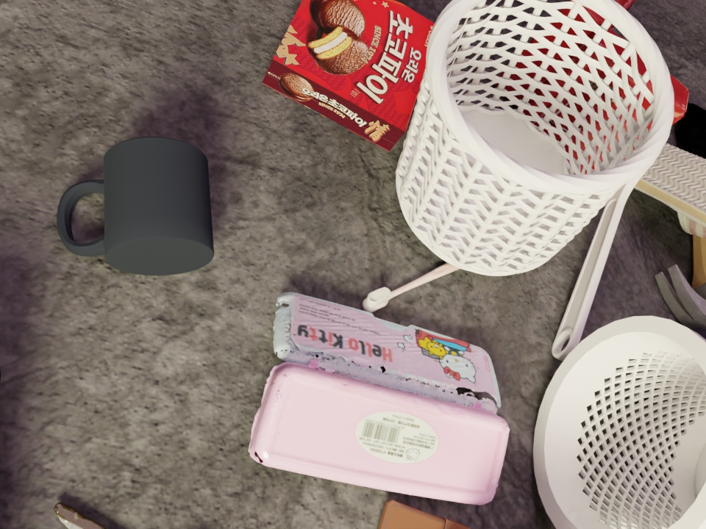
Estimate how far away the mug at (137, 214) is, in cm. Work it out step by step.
Edge pixels: (58, 206), (210, 206)
True size ≈ 11.0 cm
Size in the image = 210 - 58 = 152 px
Focal length ≈ 670 px
Depth = focal length * true size / size in the image = 670 * 11.0 / 152 = 48.5 cm
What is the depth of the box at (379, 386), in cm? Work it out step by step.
Edge pixels: (265, 381), (509, 431)
True size ≈ 19.4 cm
Size in the image = sqrt((509 - 265)^2 + (431 - 381)^2) = 249 px
Depth = focal length * true size / size in the image = 670 * 19.4 / 249 = 52.2 cm
